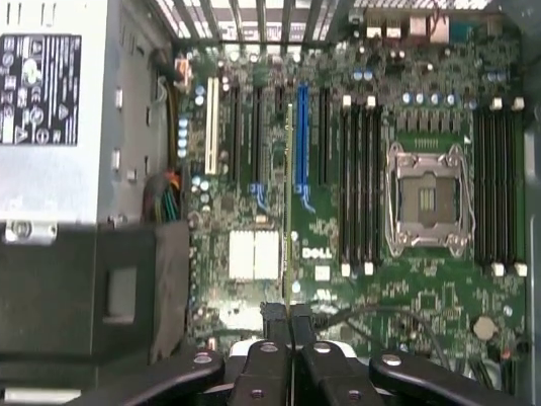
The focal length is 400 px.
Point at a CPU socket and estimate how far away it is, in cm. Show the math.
Location: (428, 203)
Edges: (429, 153), (429, 247)
Apparent span = 247 - 153 = 94 px
True span ~ 8.5 cm
Depth = focal length * true span / apparent span = 400 * 8.5 / 94 = 36.2 cm
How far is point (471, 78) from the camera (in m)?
0.371
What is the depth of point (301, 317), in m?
0.128
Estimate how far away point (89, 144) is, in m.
0.224
